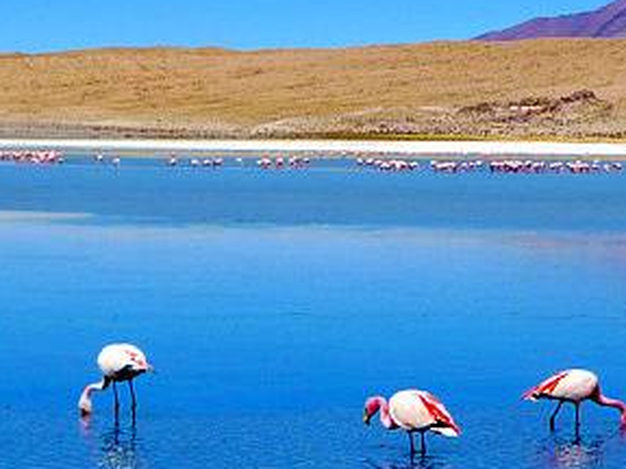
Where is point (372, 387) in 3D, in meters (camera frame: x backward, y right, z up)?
(-17.38, 0.49, -1.26)

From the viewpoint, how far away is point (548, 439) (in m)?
15.0

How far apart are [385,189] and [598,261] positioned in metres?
24.5

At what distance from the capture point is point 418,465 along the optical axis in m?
13.9

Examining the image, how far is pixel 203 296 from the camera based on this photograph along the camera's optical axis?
2526 cm

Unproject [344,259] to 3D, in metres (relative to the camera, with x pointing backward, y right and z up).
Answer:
(-30.58, 0.46, -0.36)

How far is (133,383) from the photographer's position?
1783cm

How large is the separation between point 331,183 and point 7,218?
60.8 ft

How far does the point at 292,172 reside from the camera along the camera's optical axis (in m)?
67.8

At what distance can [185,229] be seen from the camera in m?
38.3

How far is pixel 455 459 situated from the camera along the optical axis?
1415 cm

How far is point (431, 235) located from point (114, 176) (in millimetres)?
29306

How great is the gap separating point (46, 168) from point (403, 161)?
11.9 metres

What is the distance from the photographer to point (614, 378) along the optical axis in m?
17.9

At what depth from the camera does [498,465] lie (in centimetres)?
1393

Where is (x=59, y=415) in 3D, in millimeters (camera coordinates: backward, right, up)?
(-16265, -1909, -1377)

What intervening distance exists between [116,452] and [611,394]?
15.0ft

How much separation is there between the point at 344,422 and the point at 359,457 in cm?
141
